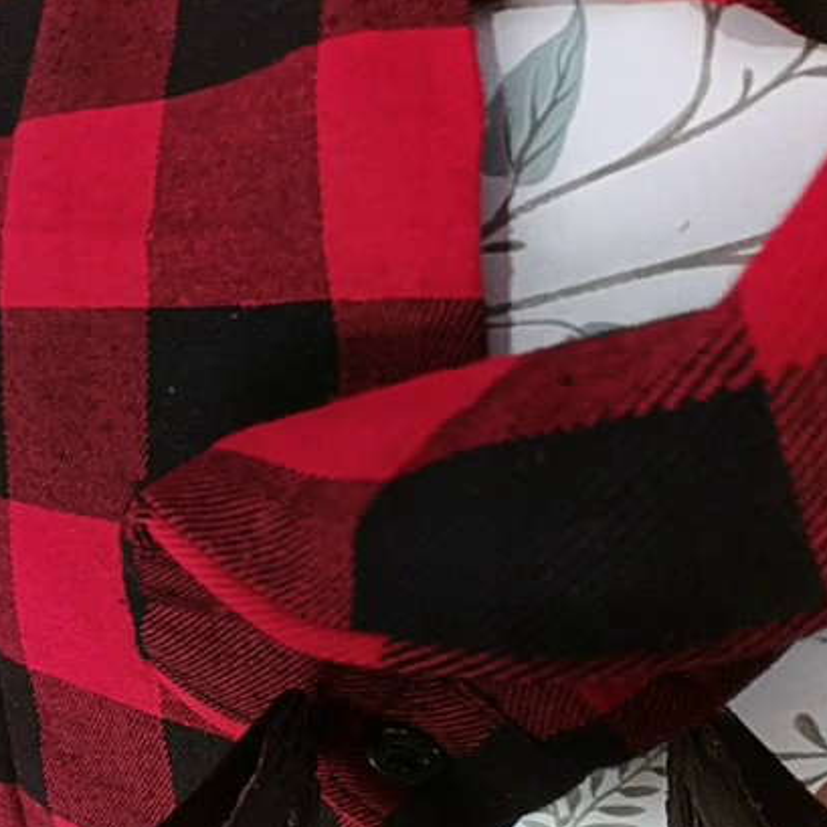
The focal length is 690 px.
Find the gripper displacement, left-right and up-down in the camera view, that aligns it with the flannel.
left by 0.060 metres; up by 0.077 metres

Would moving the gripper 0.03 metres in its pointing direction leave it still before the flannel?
yes

